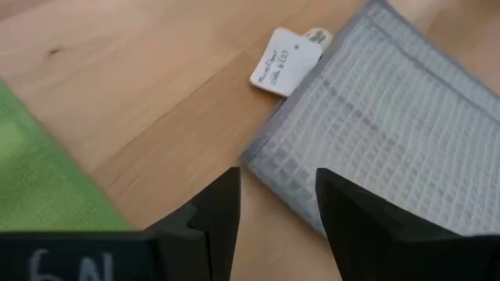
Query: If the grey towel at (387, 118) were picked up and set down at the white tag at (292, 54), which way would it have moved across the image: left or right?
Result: Left.
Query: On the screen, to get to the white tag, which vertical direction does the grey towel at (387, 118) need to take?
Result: Up.
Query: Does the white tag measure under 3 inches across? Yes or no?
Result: Yes.
